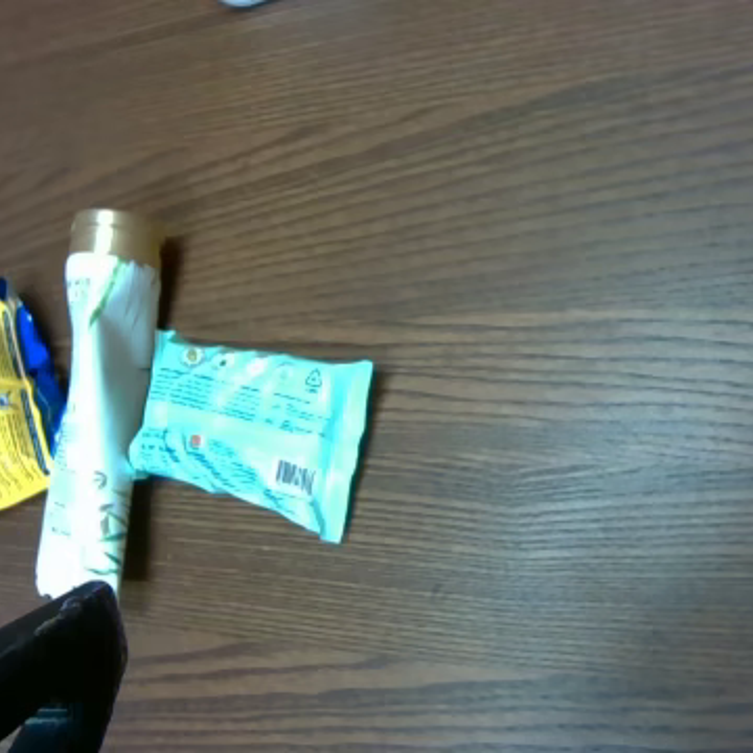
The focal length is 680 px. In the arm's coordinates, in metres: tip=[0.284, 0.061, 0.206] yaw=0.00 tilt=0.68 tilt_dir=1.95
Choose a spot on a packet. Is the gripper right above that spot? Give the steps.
Packet: pixel (254, 415)
Spot straight below the gripper: (588, 546)
Gap right in the image ≈ -0.158 m
Gap up in the image ≈ 0.060 m
Image right, in the arm's axes = (cos(yaw), sin(yaw)) = (cos(0.00), sin(0.00)) = (1.000, 0.000)
Image up, in the arm's axes = (-sin(yaw), cos(yaw)) = (0.000, 1.000)
Move = gap right × image right + gap up × image up = -0.158 × (1.000, 0.000) + 0.060 × (0.000, 1.000) = (-0.158, 0.060) m
Target = tip + move = (0.284, 0.061) + (-0.158, 0.060) = (0.126, 0.121) m
Length of the move = √((-0.158)² + 0.060²) = 0.169 m
Lined up (within 0.02 m)? 0.169 ≥ 0.02, so no
